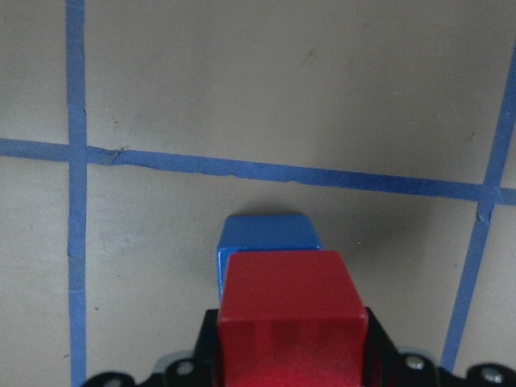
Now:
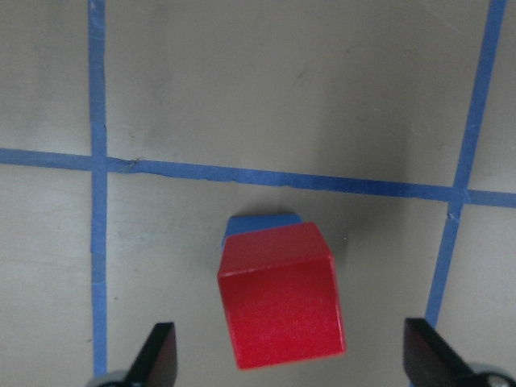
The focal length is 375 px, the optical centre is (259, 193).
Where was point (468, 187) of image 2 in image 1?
[501, 185]
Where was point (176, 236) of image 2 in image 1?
[165, 238]
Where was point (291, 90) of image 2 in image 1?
[299, 70]
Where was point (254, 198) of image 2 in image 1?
[255, 195]
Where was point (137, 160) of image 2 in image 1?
[121, 150]
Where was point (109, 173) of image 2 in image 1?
[89, 165]
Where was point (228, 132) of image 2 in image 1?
[226, 118]
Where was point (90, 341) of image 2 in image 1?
[67, 356]
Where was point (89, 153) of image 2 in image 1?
[66, 141]
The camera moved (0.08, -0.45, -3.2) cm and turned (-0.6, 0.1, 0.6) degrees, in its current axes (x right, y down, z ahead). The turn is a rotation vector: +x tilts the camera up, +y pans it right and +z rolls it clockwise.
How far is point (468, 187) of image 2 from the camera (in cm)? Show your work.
Same point in image 1: (501, 185)
Lens distortion: small
Without the rotation = (501, 185) rotated by (0.6, -0.1, -0.6) degrees = (500, 179)
Shift in x = 500 - 468 = 32 px
Pixels from centre = 500 - 259 = 241 px
Depth = (focal length * move right - pixels from centre * move ahead) / shift = (375 * 0.08 - 241 * (-3.2)) / 32 = (30 - (-771.2)) / 32 = 801.2 / 32 = 25.0 cm
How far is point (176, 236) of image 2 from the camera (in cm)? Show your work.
Same point in image 1: (165, 238)
Lens distortion: small
Without the rotation = (165, 238) rotated by (0.6, -0.1, -0.6) degrees = (165, 235)
Shift in x = 165 - 176 = -11 px
Pixels from centre = 165 - 259 = -94 px
Depth = (focal length * move right - pixels from centre * move ahead) / shift = (375 * 0.08 - (-94) * (-3.2)) / (-11) = (30 - 300.8) / (-11) = -270.8 / (-11) = 24.6 cm
